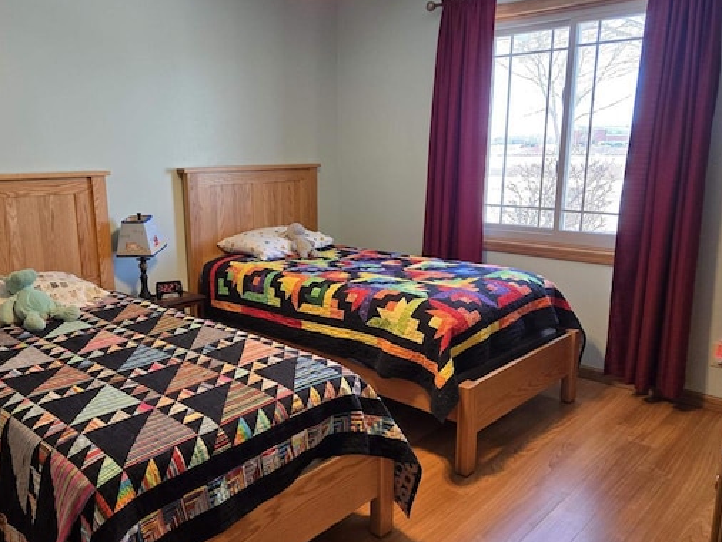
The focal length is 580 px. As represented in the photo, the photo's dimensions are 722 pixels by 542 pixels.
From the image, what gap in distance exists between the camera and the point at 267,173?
4073 millimetres

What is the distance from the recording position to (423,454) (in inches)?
105

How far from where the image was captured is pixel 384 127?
14.1ft

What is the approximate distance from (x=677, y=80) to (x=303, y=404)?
2.54 meters

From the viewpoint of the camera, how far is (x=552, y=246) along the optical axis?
3.63 meters

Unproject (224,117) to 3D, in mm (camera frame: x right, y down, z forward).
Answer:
(-897, -1006, 3779)

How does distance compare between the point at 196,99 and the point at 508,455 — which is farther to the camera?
the point at 196,99

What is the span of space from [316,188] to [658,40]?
2384 millimetres

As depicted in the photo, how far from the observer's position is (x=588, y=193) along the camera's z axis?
3.50m

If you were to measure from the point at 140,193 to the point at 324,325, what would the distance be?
143 cm

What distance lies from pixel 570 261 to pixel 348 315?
5.08ft

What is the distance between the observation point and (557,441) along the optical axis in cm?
279

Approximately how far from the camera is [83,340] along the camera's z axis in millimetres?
2215

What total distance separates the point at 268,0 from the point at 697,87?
2641 mm

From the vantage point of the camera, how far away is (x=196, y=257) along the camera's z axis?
3.68 meters

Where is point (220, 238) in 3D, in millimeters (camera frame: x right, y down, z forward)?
(-935, -212, 3808)

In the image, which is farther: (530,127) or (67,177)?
(530,127)

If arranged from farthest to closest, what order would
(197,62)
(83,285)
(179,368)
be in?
(197,62) → (83,285) → (179,368)

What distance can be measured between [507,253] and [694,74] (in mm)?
1397

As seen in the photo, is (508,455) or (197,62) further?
(197,62)

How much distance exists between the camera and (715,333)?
3121mm

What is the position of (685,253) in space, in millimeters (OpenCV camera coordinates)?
(1643, -89, 3034)

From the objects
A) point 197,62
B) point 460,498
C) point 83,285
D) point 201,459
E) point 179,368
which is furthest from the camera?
point 197,62
